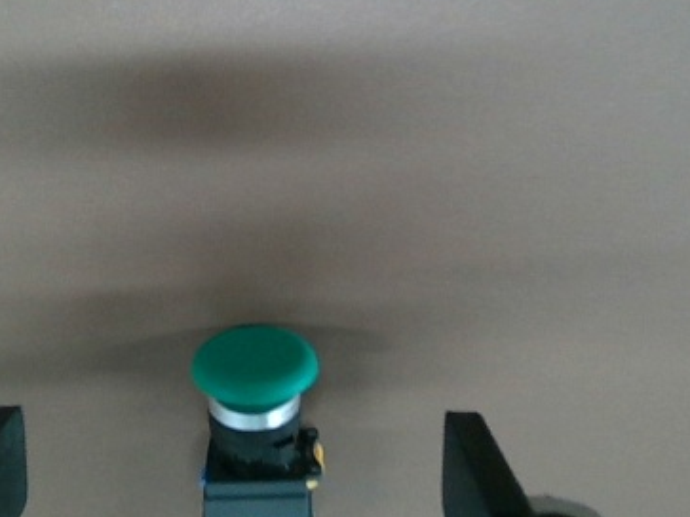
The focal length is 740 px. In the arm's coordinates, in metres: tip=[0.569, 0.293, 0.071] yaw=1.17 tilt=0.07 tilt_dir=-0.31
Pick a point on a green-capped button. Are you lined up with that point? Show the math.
Green-capped button: pixel (255, 365)
Where the gripper would land: (252, 300)
Offset right in the picture ≈ 0.002 m
Offset up in the picture ≈ -0.012 m
Picture right, in the arm's axes = (cos(yaw), sin(yaw)) = (cos(1.17), sin(1.17)) = (0.390, 0.921)
Picture up, in the arm's axes = (-sin(yaw), cos(yaw)) = (-0.921, 0.390)
Move = offset right × picture right + offset up × picture up = 0.002 × (0.390, 0.921) + (-0.012) × (-0.921, 0.390) = (0.012, -0.003) m
Target = tip + move = (0.569, 0.293) + (0.012, -0.003) = (0.581, 0.290) m
Length of the move = √(0.012² + (-0.003)²) = 0.012 m
Lined up (within 0.02 m)? 0.012 < 0.02, so yes
